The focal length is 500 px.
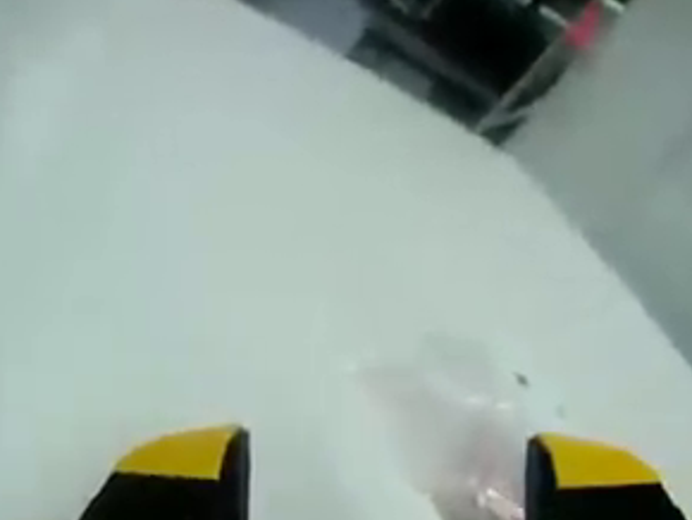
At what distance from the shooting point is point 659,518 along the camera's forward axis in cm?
7.1

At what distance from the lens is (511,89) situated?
8.375ft

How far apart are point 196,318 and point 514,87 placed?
2738 mm

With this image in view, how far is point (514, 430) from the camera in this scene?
0.235 meters

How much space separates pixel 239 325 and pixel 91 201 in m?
0.074

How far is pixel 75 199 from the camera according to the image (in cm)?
17.1

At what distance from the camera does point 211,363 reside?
0.162 metres

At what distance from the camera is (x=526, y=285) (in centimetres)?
41.7

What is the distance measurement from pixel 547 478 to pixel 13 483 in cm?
12.1

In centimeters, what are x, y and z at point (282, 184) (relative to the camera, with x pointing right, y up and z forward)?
(-3.5, 4.1, 27.9)

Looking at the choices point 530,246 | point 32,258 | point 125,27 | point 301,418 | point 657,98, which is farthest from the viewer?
point 657,98

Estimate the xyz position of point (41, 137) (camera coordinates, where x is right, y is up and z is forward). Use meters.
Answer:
(-0.126, 0.047, 0.178)

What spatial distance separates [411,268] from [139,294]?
18.1 centimetres

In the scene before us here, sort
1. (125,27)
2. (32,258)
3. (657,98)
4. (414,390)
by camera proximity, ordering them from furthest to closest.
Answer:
(657,98) > (125,27) > (414,390) > (32,258)

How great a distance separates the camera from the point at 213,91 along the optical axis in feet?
1.015

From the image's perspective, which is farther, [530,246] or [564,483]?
[530,246]

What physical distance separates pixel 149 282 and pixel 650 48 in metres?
2.769

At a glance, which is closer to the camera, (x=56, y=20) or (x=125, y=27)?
(x=56, y=20)

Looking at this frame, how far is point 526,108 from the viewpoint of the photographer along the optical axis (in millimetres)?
2606

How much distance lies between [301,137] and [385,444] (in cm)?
22.8

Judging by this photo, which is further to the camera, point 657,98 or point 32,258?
point 657,98

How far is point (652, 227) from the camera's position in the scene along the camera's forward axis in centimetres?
222.1

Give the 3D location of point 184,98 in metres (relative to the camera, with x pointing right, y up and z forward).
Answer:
(-0.096, 0.092, 0.276)
